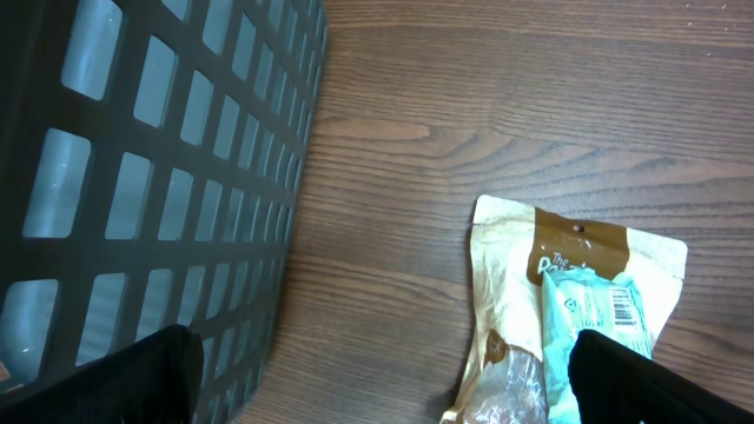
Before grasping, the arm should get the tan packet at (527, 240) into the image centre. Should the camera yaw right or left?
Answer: right
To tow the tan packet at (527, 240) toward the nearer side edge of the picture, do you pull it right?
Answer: yes
